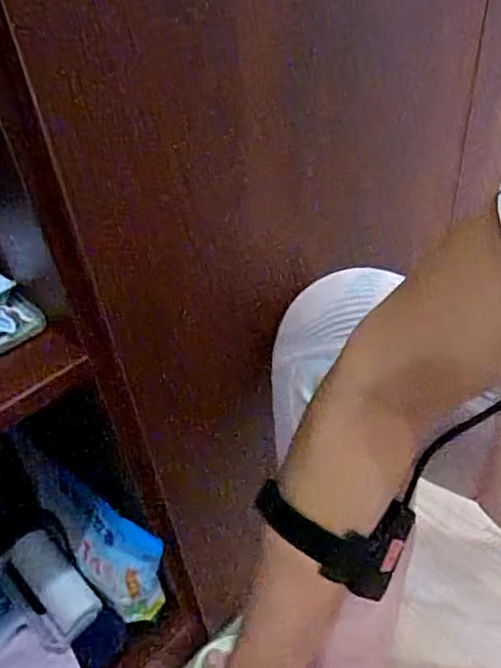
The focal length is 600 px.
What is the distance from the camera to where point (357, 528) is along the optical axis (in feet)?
1.197

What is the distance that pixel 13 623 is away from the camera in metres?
0.600

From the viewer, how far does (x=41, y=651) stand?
591mm

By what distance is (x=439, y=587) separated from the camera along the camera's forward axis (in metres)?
0.721

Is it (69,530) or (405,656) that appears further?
(405,656)

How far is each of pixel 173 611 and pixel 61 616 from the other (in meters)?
0.110

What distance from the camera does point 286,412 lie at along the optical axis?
43.5cm

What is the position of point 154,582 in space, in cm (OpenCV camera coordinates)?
(-8.7, 23.4, 55.5)

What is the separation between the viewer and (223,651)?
26.24 inches

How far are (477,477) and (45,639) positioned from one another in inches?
17.88

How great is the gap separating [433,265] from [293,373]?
13.9cm

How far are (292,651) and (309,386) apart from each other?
6.99 inches

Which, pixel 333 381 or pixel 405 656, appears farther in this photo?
pixel 405 656

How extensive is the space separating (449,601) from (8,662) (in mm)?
495

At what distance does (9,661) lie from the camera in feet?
1.921

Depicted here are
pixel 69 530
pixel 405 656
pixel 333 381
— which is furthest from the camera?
pixel 405 656

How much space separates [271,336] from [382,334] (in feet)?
0.526

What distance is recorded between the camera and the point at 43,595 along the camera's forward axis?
23.86 inches

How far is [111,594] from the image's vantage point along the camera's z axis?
57.4 cm

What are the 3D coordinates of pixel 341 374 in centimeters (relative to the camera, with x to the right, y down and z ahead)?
(5.6, 2.6, 35.8)

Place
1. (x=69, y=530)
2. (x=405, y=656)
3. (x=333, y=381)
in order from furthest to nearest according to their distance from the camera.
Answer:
(x=405, y=656)
(x=69, y=530)
(x=333, y=381)

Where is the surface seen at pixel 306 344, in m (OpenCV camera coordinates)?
(0.043, 0.010, 0.440)
